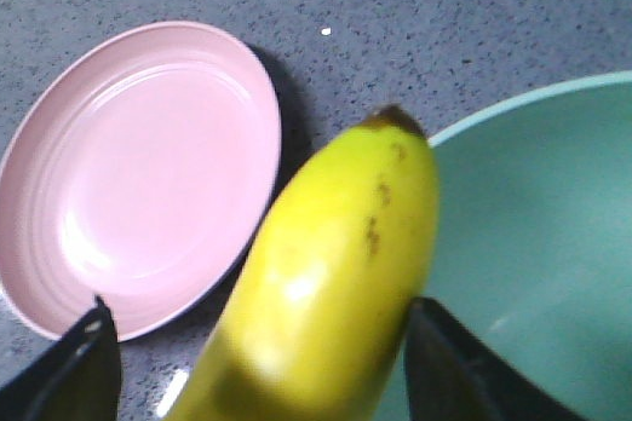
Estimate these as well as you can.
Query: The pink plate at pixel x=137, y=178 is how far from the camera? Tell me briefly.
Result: Roughly 0.367 m from the viewpoint.
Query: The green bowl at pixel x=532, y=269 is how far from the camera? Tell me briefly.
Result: Roughly 0.230 m from the viewpoint.
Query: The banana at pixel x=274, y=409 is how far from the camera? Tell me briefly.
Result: Roughly 0.108 m from the viewpoint.
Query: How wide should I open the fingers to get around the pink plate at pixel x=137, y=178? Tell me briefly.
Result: 0.197 m
